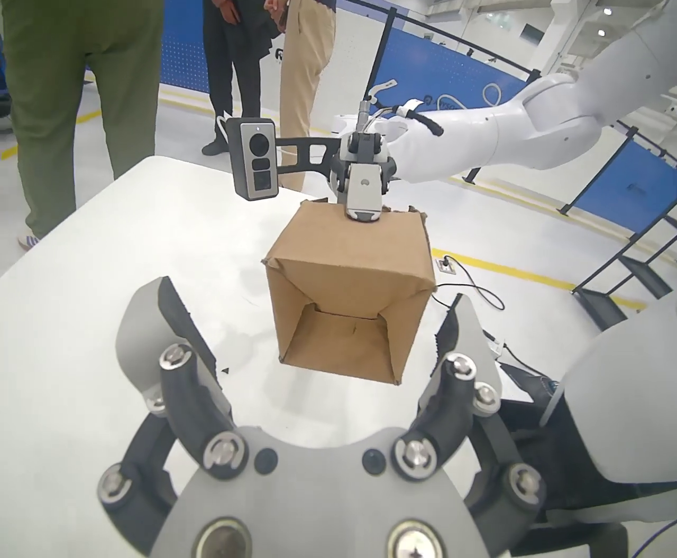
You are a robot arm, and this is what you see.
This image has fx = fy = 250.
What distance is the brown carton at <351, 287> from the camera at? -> The depth is 4.9 inches.
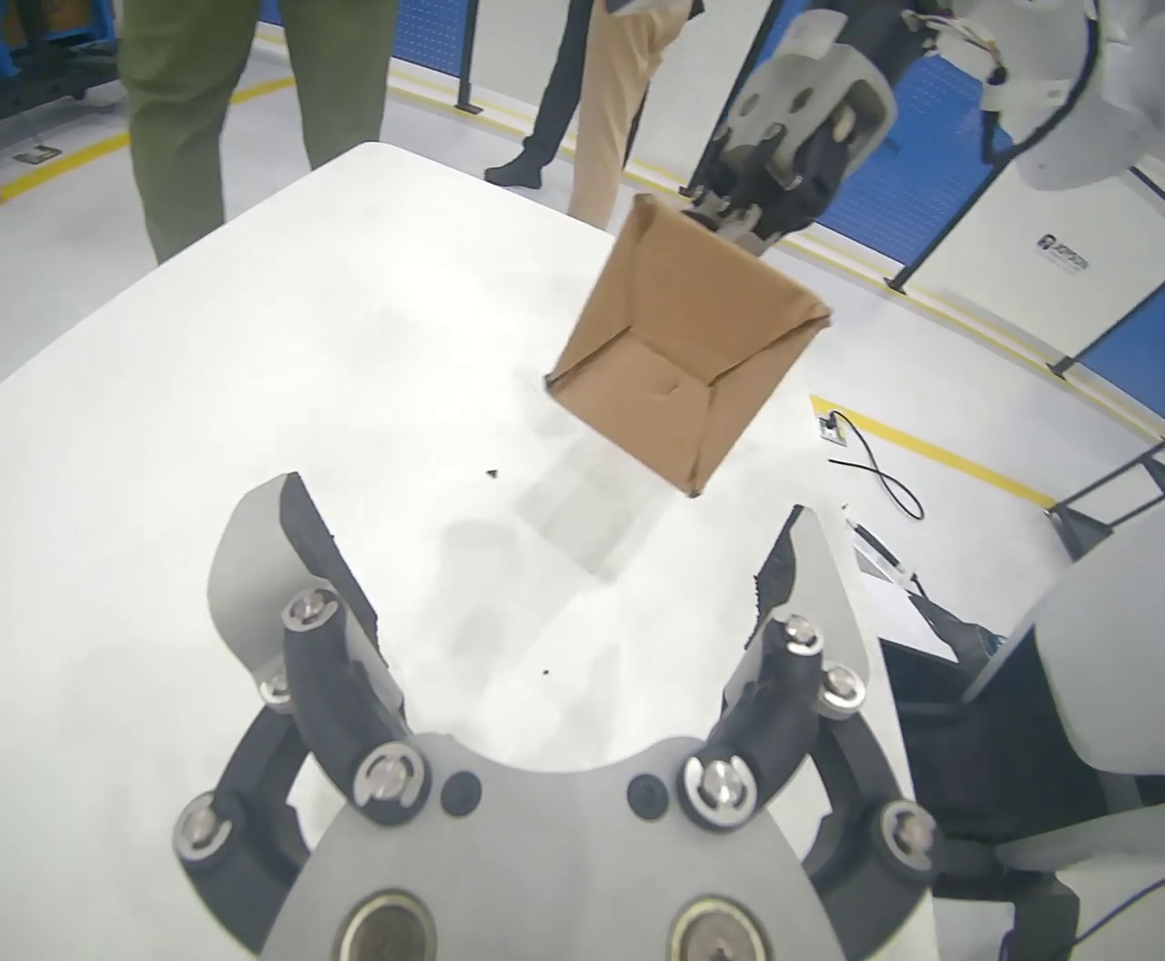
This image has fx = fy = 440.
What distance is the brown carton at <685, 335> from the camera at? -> The depth is 6.4 inches.
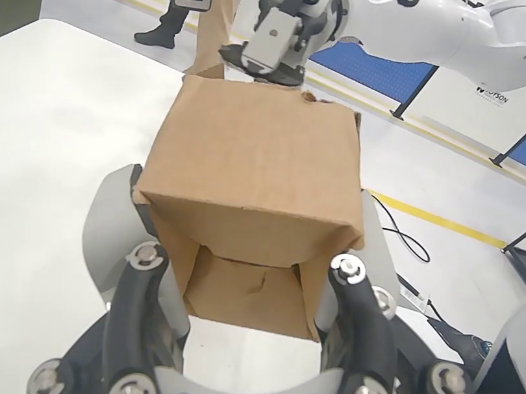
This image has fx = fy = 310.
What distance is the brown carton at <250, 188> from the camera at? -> The depth is 4.2 inches.
